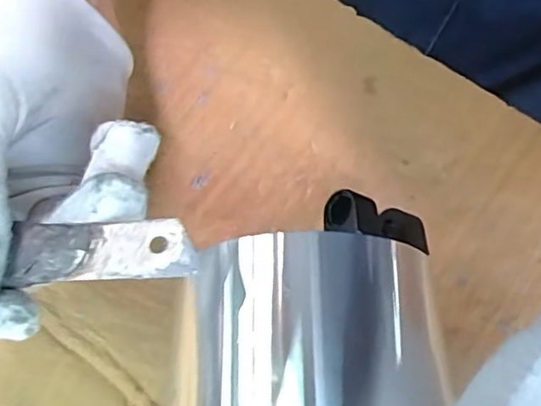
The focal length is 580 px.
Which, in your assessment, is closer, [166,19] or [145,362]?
[145,362]

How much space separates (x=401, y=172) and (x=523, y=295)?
71mm

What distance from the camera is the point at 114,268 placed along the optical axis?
157 mm

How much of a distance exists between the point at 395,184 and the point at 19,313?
165 millimetres

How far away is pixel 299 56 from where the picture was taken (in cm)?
27.8

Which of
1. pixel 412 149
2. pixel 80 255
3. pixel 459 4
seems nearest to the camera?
pixel 80 255

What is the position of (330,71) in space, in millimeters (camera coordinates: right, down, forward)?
(29, -63, 275)

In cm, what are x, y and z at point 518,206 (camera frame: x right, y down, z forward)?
(10.8, 0.1, 25.6)

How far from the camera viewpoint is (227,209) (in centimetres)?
25.5

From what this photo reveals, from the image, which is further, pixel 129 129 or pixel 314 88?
pixel 314 88

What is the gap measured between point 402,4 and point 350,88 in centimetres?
9.1

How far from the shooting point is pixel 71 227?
0.541 feet

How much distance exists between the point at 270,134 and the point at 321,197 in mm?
38

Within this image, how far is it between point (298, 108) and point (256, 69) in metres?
0.028

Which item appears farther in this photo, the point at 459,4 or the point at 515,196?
the point at 459,4

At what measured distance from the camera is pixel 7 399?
23.4 centimetres

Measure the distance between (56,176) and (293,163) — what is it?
0.336 feet

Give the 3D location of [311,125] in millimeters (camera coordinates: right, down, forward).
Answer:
(19, -36, 266)

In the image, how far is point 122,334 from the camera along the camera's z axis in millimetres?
241

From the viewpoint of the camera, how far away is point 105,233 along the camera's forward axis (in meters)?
0.164

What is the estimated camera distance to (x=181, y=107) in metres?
0.269

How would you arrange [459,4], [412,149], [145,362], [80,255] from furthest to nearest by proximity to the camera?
[459,4] > [412,149] > [145,362] > [80,255]

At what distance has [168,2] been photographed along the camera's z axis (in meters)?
0.286
